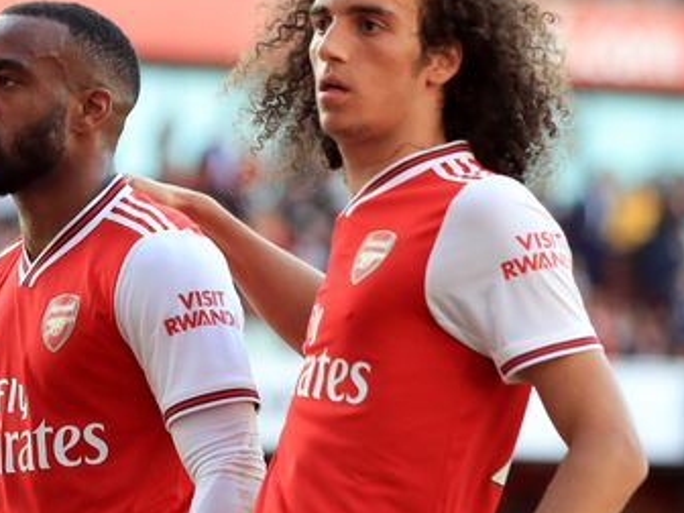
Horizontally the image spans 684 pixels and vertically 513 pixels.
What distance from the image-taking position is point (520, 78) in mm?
4612

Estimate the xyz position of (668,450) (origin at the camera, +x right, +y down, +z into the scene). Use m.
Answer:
(3.50, 2.09, 27.31)

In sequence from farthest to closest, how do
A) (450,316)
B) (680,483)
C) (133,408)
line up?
(680,483) → (133,408) → (450,316)

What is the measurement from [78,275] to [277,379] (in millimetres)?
19592

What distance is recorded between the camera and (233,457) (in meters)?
4.85

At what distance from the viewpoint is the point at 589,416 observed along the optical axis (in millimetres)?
3973

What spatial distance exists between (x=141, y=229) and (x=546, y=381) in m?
1.39

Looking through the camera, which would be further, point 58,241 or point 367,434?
point 58,241

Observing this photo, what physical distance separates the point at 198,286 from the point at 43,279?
0.42 meters

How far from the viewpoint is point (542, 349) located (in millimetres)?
4040

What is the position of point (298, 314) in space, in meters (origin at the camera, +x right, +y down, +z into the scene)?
(-0.09, 0.12, 5.21)

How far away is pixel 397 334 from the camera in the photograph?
13.9 ft

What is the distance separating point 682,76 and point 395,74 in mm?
27235

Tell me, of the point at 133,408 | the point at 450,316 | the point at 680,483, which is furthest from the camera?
the point at 680,483

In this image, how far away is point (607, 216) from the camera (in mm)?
28664

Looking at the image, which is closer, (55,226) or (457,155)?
(457,155)

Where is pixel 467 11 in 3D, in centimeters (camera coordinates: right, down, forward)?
(22, -44, 454)

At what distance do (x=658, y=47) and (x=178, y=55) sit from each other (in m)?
6.21

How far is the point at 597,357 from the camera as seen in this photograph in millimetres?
4055

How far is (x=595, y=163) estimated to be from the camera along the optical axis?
30080mm

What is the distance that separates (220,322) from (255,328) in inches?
797

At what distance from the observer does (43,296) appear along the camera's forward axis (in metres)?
5.25
